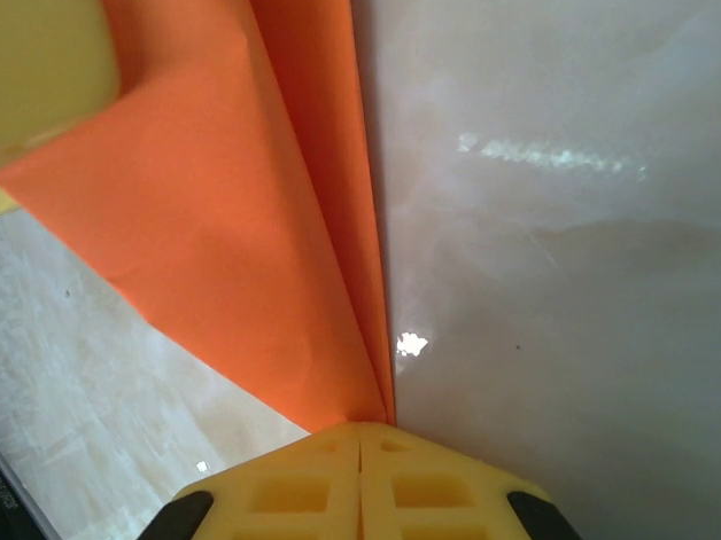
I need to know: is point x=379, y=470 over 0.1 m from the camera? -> Nope
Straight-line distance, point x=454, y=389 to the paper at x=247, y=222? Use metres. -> 0.048 m
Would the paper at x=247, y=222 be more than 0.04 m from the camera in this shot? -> Yep
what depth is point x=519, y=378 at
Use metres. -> 0.071 m
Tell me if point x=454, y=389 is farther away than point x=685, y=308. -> Yep
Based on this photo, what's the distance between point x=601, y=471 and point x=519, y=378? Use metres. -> 0.017 m
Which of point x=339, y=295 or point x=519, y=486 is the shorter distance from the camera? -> Point x=519, y=486
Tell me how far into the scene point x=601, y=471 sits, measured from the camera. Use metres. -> 0.066 m
